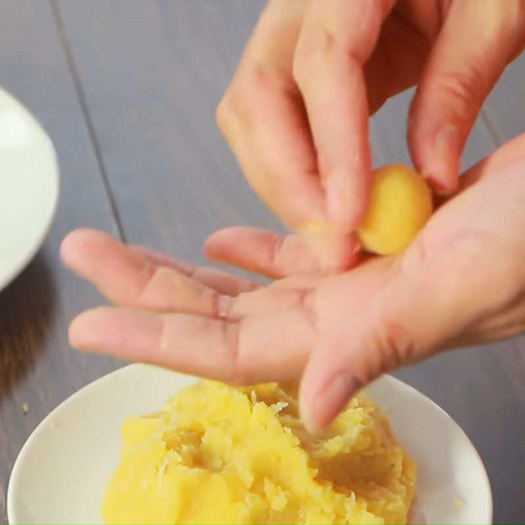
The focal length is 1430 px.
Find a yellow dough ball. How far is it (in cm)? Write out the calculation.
Position in the image: (395, 210)
Edges: (378, 254), (411, 168)
Span in pixels = sqrt((411 - 378)**2 + (254 - 168)**2) = 92 px
Physical span ~ 2.8 cm
Distance from the camera = focal length * physical span / span in pixels = 1430 * 2.8 / 92 = 43.5 cm
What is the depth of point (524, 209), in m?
0.40
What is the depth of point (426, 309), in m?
0.38
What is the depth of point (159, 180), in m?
0.60
